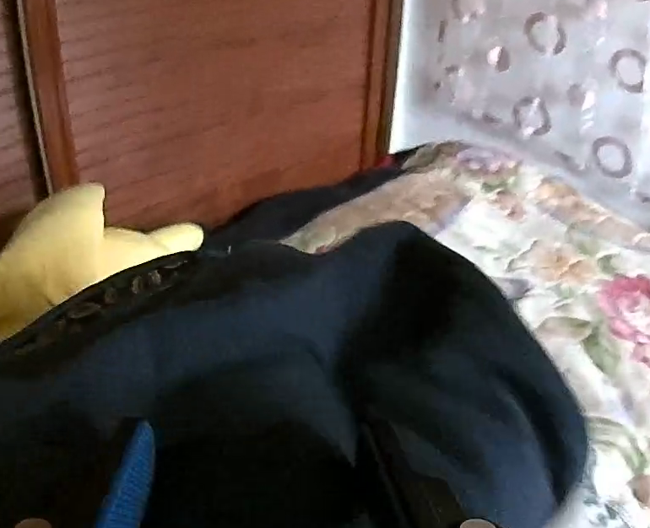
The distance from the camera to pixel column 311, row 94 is 961 mm.
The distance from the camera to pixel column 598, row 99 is 1488 mm.
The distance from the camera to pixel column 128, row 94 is 661 mm.
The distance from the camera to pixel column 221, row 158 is 853 mm.
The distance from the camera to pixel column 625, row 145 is 1482 mm.
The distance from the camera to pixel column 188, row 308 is 198 mm.
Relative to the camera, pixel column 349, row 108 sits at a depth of 1063 mm.
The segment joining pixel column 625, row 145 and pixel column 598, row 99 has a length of 169 mm.
